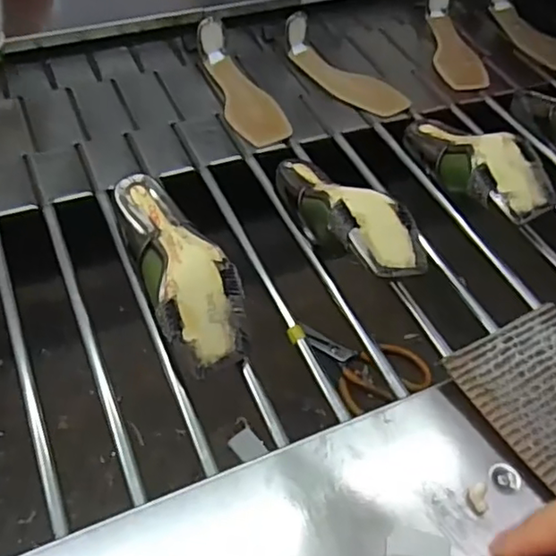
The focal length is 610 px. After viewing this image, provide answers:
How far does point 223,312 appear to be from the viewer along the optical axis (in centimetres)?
57.7

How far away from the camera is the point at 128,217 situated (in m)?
0.627

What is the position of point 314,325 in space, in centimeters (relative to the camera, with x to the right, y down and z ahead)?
(4.9, 6.4, 82.8)

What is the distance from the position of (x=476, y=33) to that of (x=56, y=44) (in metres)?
0.700

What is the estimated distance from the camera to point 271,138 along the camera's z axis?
806mm

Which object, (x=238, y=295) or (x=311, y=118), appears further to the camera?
(x=311, y=118)

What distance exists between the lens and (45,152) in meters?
0.758

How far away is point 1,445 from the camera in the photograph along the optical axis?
70.3 centimetres

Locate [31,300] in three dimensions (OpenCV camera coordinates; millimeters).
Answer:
(-315, 29, 777)

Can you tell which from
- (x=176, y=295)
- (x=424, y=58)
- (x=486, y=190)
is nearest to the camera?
(x=176, y=295)

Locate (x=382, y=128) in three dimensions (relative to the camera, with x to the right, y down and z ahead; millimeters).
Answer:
(140, -200, 827)

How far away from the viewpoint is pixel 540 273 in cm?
69.6

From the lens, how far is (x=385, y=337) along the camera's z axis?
2.748 feet

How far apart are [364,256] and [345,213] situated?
0.166 ft

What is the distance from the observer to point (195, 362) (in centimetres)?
56.2

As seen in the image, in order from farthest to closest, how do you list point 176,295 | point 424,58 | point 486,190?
1. point 424,58
2. point 486,190
3. point 176,295

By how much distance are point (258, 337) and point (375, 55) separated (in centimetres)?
49.8

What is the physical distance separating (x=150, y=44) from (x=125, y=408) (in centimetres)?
53.6

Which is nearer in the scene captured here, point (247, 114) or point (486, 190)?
point (486, 190)

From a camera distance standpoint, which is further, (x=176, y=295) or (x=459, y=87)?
(x=459, y=87)

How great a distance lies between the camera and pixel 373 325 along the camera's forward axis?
33.55 inches

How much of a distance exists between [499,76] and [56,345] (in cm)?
74.1

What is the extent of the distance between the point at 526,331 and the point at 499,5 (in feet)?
2.308
